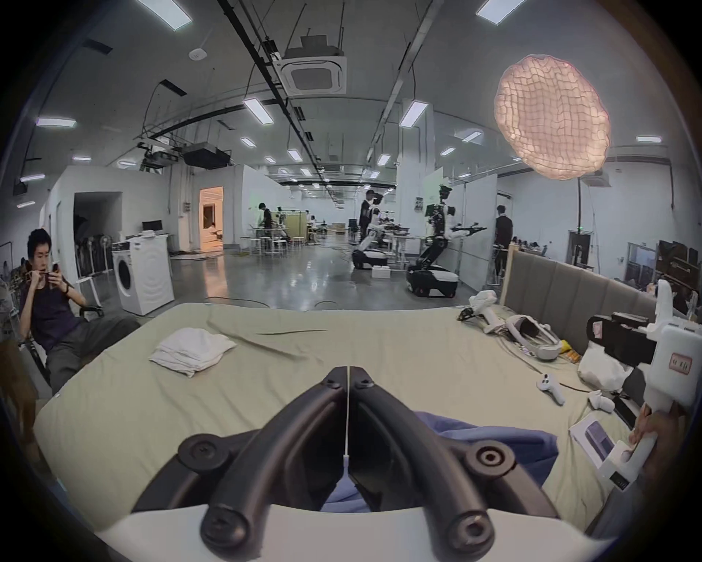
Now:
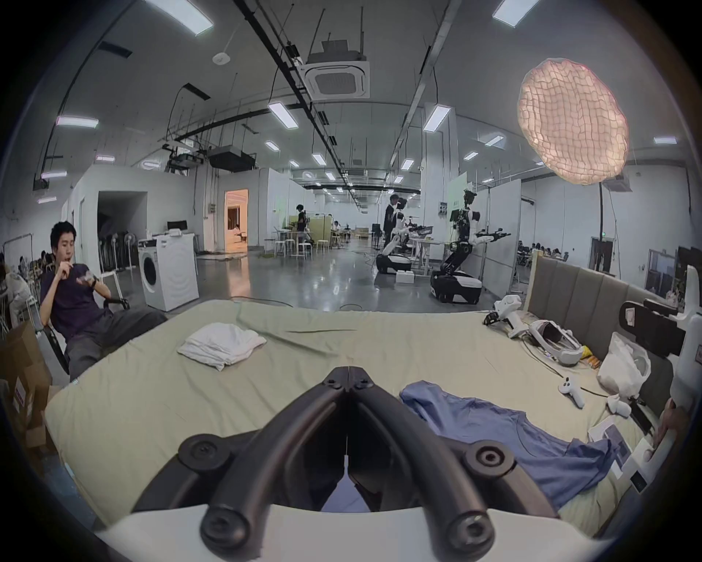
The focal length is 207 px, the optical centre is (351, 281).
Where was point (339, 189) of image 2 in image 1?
[315, 185]
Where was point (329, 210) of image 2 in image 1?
[305, 206]
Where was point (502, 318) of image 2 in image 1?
[477, 314]
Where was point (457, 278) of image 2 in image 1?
[433, 272]
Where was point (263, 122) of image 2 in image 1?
[239, 118]
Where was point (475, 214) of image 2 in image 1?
[450, 209]
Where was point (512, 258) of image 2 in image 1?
[488, 252]
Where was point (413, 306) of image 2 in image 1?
[390, 302]
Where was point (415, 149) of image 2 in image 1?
[392, 144]
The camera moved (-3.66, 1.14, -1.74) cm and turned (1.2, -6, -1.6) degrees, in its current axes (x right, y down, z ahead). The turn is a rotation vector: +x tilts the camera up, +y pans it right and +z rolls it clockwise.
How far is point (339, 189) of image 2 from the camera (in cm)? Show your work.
Match in image 1: (315, 185)
Lens distortion: too large to triangulate
Depth by eye: about 683.1 cm
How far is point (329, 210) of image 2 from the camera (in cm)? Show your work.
Match in image 1: (305, 206)
Lens distortion: small
Corrected for the turn = (305, 206) rotated by (-1.2, 6, 1.6) degrees = (330, 211)
Disparity in x = 330 - 329 = 1 px, too small to triangulate
Depth by eye: about 701.9 cm
